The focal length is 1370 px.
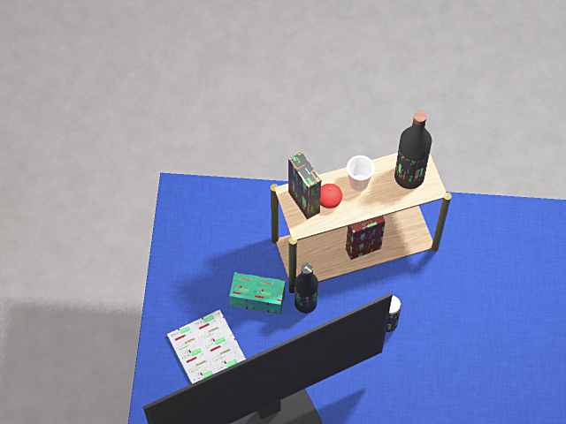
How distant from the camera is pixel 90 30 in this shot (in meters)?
5.066

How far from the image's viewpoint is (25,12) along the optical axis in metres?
5.101

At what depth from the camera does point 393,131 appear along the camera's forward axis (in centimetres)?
488.0

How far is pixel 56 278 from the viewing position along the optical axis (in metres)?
4.631

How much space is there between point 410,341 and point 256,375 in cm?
60.0

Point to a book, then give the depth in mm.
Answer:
[206,346], 3551 mm

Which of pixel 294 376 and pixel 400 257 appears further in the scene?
pixel 400 257

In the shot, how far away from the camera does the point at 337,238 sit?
369.1 cm

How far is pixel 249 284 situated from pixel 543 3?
211.5 centimetres

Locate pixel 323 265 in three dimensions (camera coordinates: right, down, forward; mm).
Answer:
(107, 143, 3657)

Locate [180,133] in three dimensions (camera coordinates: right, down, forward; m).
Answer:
(-0.364, -0.279, 4.875)

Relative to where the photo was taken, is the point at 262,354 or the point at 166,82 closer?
the point at 262,354

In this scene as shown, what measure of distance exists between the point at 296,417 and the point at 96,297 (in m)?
1.330

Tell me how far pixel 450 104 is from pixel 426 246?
4.440ft

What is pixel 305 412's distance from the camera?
11.409ft

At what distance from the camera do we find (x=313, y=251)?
144.68 inches

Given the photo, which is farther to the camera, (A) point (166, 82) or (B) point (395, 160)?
(A) point (166, 82)

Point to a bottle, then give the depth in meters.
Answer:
[413, 153], 3.244 meters

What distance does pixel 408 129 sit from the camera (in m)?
3.235
